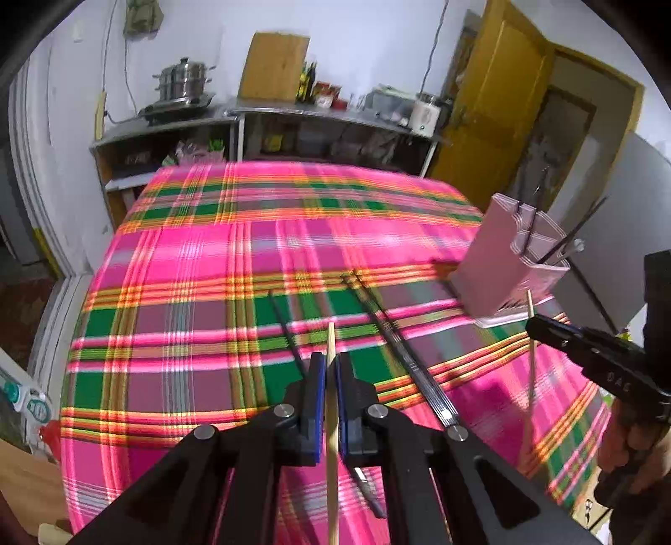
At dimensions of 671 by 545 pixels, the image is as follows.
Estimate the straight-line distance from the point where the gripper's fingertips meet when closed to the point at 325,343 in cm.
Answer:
11.0

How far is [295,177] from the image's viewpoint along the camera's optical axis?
1.521 feet

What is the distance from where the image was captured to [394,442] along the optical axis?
65mm

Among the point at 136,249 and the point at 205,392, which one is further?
the point at 136,249

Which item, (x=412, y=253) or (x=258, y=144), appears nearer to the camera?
(x=412, y=253)

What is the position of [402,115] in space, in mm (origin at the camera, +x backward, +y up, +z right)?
(-1199, 1032, 406)

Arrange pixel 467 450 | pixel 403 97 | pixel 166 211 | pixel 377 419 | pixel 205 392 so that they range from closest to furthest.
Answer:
pixel 467 450 < pixel 377 419 < pixel 205 392 < pixel 166 211 < pixel 403 97

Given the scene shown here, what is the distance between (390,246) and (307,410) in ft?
1.03

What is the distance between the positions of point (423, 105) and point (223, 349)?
140.6cm

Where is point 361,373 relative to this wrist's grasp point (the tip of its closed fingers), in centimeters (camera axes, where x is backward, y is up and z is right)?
(-9.6, -3.9, 2.7)

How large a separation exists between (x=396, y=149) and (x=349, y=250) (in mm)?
1570

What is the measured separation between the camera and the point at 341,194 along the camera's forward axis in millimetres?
440

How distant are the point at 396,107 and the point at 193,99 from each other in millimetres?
1084

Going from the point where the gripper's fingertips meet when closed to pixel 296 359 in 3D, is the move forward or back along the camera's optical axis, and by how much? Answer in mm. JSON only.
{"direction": "forward", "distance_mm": 92}

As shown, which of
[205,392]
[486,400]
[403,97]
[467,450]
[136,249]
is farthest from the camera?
[403,97]

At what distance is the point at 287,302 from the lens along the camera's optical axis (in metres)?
0.26

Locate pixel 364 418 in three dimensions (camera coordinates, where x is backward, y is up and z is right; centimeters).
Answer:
(-7.9, -4.2, 1.1)

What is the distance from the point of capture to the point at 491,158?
4.661ft

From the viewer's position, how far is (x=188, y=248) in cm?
28.1

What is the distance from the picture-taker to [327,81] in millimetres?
1139

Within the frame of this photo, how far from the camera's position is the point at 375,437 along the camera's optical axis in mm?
73

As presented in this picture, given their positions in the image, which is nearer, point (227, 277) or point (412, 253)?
point (227, 277)

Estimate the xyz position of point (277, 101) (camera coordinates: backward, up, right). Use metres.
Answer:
(-1.087, 1.037, -0.296)

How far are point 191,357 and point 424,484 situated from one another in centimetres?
21.2

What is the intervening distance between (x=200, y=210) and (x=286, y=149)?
3.982 ft

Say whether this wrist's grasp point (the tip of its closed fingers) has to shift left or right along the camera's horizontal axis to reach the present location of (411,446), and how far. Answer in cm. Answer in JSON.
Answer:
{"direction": "right", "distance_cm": 2.3}

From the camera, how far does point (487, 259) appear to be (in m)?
0.28
